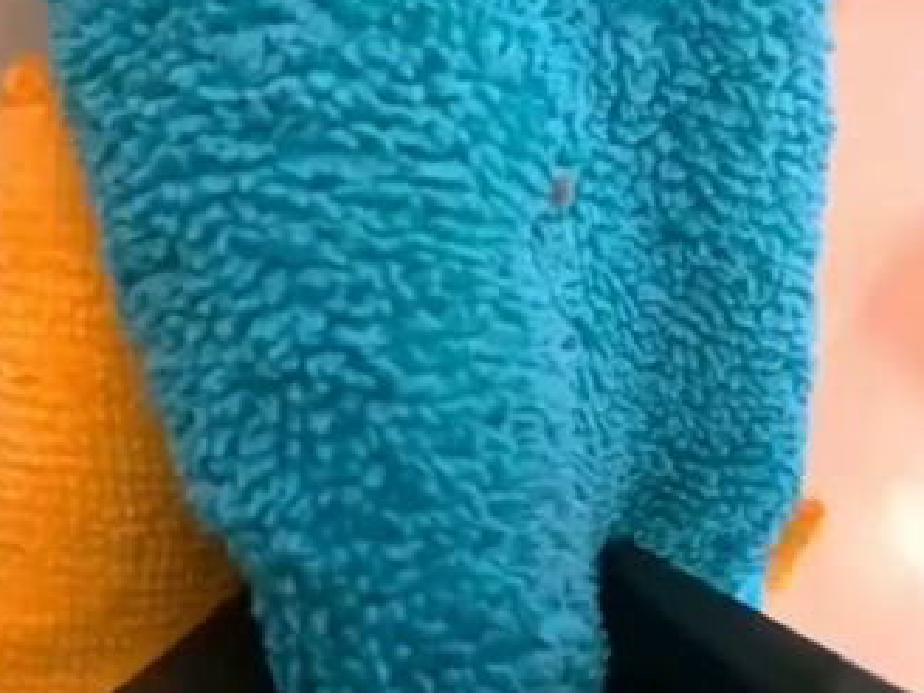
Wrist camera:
Left or right: where is the folded orange towel near x=71, y=500 relative to the jaws?
Left

Sideways, where's the teal towel near x=432, y=545 compared to the fingertips?
Left 0.4 cm

Which direction, up or down in its own view, must the hand go to point right at the teal towel near x=432, y=545?
Up

Hand frame: the folded orange towel near x=71, y=500's up/down offset from the tool axis?
Up 2.1 cm

